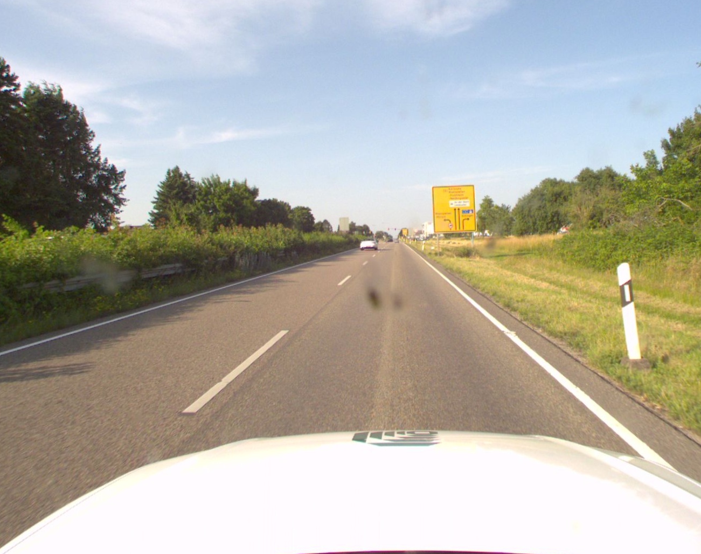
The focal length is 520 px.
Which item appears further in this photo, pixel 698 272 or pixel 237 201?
pixel 237 201

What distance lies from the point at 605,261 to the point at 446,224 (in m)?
17.0

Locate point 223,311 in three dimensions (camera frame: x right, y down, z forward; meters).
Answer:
(-2.62, 0.69, 11.35)

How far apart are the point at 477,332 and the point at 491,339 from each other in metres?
0.52

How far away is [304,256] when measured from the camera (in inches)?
1351

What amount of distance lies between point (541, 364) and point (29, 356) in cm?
667

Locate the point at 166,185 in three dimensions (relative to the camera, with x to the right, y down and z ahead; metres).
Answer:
(-26.08, -13.16, 76.45)

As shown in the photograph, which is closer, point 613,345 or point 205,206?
point 613,345

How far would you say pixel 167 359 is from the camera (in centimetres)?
689

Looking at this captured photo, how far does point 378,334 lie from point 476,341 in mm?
1523

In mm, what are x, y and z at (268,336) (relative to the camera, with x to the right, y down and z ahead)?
(-1243, 892, 8363)

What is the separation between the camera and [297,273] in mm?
22780

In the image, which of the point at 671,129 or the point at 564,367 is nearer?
the point at 564,367

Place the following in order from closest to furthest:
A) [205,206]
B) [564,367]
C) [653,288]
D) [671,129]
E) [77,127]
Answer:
[564,367]
[653,288]
[671,129]
[77,127]
[205,206]

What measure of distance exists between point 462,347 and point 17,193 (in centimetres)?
3977

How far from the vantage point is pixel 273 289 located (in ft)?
52.6

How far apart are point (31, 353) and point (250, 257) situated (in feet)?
48.2

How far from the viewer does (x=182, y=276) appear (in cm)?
1684

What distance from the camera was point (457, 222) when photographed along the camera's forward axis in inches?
1412

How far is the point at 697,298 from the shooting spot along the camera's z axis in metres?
10.7

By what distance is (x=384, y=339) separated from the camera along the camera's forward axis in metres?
7.85

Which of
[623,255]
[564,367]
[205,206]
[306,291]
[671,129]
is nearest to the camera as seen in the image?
[564,367]

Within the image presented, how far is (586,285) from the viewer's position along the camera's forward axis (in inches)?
617
